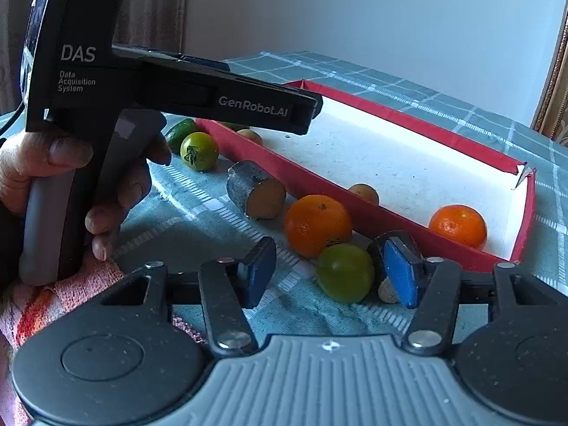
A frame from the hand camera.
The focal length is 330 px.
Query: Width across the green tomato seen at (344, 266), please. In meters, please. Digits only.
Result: 0.032
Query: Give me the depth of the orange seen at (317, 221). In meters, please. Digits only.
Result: 0.197
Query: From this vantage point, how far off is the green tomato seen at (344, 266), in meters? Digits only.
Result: 0.171
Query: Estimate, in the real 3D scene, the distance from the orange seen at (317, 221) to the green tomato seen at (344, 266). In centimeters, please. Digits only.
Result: 3.6
